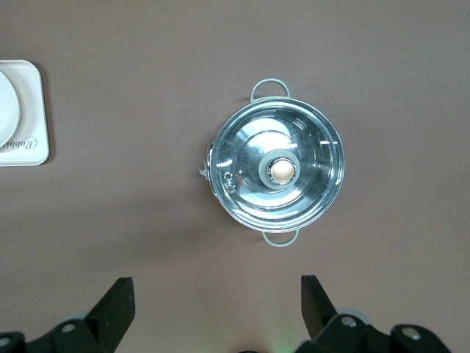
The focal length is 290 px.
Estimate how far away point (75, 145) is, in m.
0.623
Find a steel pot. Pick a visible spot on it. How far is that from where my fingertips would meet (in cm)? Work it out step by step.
Where the fingertips would meet: at (218, 281), depth ≈ 16.4 cm
Steel pot: at (275, 170), depth ≈ 45.7 cm
Forward = object depth − fingertip depth = 45.7 − 16.4 = 29.3 cm
Right of the fingertips ≈ 7.2 cm
Down from the fingertips ≈ -7.0 cm
Total distance = √(forward² + right² + down²) = √(29.3² + 7.2² + (-7.0)²) = 31.0 cm
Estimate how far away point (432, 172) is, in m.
0.650
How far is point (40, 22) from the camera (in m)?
0.588
